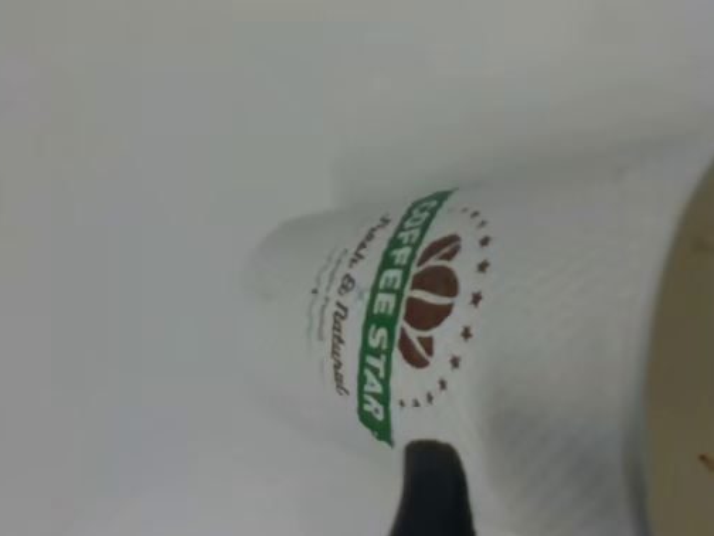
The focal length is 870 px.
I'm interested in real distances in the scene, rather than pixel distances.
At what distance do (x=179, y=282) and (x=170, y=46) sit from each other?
9.0 centimetres

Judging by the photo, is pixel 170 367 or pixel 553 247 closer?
pixel 553 247

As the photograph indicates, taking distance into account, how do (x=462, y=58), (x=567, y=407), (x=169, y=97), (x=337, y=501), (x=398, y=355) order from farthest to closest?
(x=169, y=97), (x=337, y=501), (x=462, y=58), (x=398, y=355), (x=567, y=407)

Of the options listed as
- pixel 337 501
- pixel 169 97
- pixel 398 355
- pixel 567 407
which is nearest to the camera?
pixel 567 407

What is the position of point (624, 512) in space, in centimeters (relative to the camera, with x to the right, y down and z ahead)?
(4.1, 3.8, 13.6)

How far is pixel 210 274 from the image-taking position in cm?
32.4

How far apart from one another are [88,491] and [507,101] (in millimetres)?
247

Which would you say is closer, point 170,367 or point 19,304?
point 170,367

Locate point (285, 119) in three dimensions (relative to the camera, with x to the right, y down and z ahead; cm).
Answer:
(-2.5, -5.1, 30.0)

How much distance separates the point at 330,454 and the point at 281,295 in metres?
0.097

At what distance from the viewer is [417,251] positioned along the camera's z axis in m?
0.173

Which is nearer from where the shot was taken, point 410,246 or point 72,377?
point 410,246

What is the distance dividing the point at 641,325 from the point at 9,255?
1.125 feet

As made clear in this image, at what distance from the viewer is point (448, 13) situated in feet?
0.852

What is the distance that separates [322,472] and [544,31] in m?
0.156

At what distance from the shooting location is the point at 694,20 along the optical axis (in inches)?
8.54

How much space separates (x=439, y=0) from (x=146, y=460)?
0.687ft

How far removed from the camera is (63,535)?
383 millimetres

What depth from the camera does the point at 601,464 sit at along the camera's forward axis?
0.136m

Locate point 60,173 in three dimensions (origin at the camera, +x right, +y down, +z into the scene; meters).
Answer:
(-0.130, -0.041, 0.380)

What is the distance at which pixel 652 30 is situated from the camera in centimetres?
22.4

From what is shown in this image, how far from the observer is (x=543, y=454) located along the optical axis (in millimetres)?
142

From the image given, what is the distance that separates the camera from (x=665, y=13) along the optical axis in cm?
22.1
